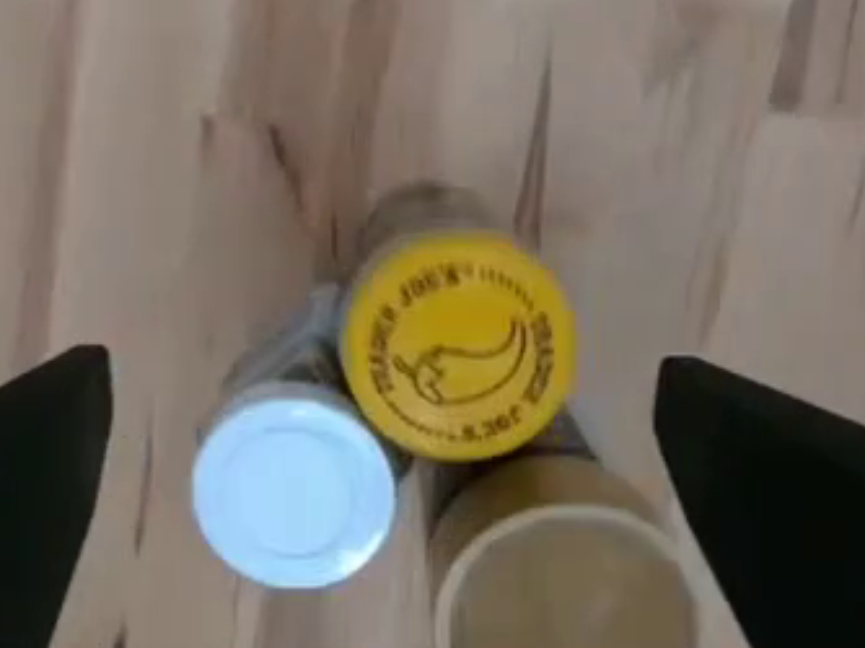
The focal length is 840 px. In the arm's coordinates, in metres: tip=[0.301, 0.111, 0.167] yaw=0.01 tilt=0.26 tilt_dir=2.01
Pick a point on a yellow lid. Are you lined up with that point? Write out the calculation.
Yellow lid: pixel (457, 333)
Spot straight below the gripper: (395, 296)
Error right in the picture ≈ 0.013 m
Error up in the picture ≈ -0.007 m
Picture right, in the arm's axes = (cos(yaw), sin(yaw)) = (cos(0.01), sin(0.01)) = (1.000, 0.010)
Picture up, in the arm's axes = (-sin(yaw), cos(yaw)) = (-0.010, 1.000)
Move = error right · picture right + error up · picture up = 0.013 · (1.000, 0.010) + (-0.007) · (-0.010, 1.000) = (0.013, -0.007) m
Goal = tip + move = (0.301, 0.111) + (0.013, -0.007) = (0.314, 0.104) m
Distance to move = √(0.013² + (-0.007)²) = 0.015 m
Lined up (within 0.02 m)? 0.015 < 0.02, so yes
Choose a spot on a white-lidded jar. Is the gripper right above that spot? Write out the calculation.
White-lidded jar: pixel (296, 467)
Spot straight below the gripper: (395, 296)
Error right in the picture ≈ -0.020 m
Error up in the picture ≈ -0.038 m
Picture right, in the arm's axes = (cos(yaw), sin(yaw)) = (cos(0.01), sin(0.01)) = (1.000, 0.010)
Picture up, in the arm's axes = (-sin(yaw), cos(yaw)) = (-0.010, 1.000)
Move = error right · picture right + error up · picture up = -0.020 · (1.000, 0.010) + (-0.038) · (-0.010, 1.000) = (-0.020, -0.038) m
Goal = tip + move = (0.301, 0.111) + (-0.020, -0.038) = (0.281, 0.073) m
Distance to move = √((-0.020)² + (-0.038)²) = 0.043 m
Lined up (within 0.02 m)? 0.043 ≥ 0.02, so no
